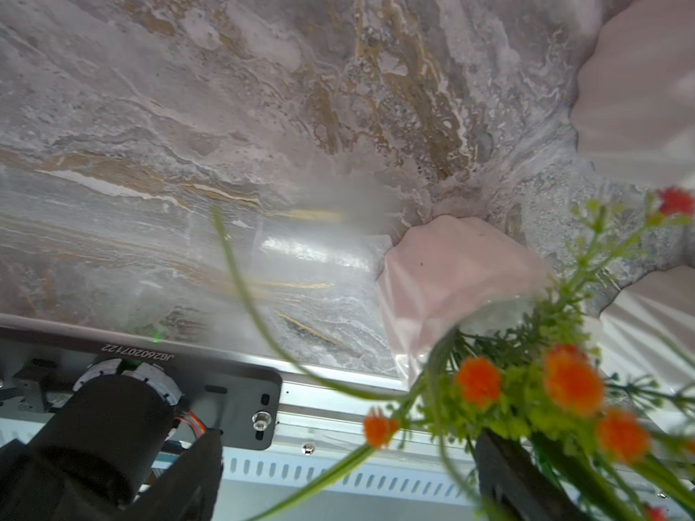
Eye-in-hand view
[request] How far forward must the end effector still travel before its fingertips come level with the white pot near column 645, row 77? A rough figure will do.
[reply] Approximately 0.08m
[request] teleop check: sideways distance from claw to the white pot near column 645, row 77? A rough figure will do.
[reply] 0.12m right
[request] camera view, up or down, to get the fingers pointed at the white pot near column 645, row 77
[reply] Up
